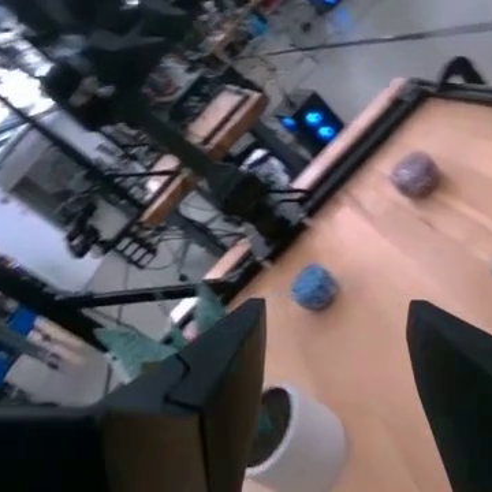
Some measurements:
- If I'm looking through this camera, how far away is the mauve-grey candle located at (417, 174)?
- 589 millimeters
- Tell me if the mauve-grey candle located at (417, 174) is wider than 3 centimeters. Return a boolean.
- true
